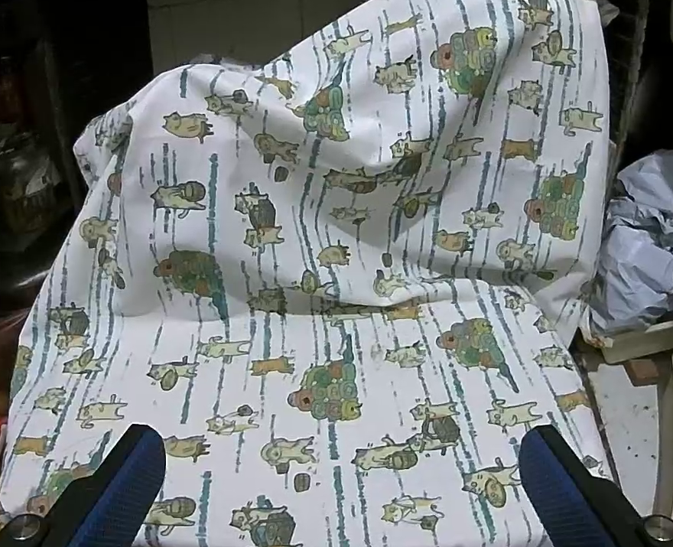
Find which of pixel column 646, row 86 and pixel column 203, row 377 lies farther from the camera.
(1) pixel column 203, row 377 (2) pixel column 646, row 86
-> (2) pixel column 646, row 86
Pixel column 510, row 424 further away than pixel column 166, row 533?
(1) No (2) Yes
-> (2) Yes
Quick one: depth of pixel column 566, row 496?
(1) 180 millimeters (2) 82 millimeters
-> (2) 82 millimeters
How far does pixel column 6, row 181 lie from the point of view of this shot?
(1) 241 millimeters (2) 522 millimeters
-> (2) 522 millimeters
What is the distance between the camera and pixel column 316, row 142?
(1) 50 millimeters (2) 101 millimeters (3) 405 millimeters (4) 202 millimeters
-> (3) 405 millimeters
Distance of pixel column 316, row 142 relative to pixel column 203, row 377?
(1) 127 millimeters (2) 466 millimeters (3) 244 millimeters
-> (3) 244 millimeters
